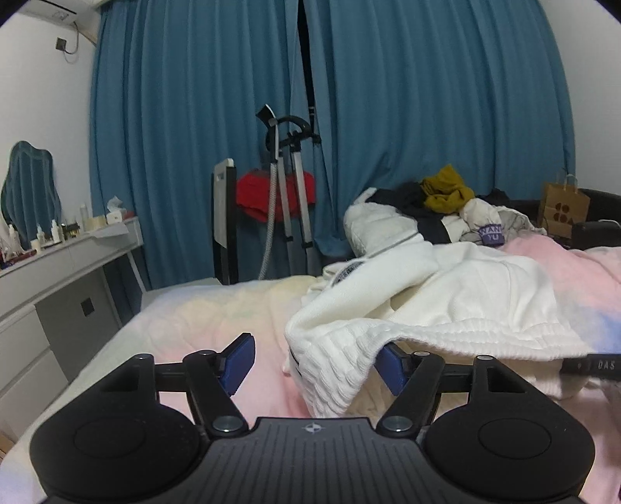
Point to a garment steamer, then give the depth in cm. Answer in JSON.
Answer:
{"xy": [299, 187], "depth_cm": 127.2}

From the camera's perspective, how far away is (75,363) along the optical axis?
1.16 metres

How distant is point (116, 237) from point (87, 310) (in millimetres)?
550

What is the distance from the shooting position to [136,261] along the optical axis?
5.007 feet

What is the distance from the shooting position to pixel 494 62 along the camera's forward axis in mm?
1163

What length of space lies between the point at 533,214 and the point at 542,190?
0.24 meters

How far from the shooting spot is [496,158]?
1.38 metres

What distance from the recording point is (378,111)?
4.466 feet

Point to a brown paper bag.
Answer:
(563, 209)

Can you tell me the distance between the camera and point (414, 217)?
3.937 feet

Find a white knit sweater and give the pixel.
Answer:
(446, 295)

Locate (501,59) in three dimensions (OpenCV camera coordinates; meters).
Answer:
(1.193, -1.333, 1.153)

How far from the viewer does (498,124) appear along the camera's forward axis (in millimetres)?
1306

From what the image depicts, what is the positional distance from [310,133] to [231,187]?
15.14 inches

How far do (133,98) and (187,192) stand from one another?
0.68 m

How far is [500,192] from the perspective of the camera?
118.9cm

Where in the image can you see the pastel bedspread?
(217, 310)

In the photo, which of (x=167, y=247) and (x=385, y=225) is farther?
(x=167, y=247)

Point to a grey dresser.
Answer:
(58, 279)

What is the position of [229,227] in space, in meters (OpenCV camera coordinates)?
(-0.338, -0.164, 1.113)
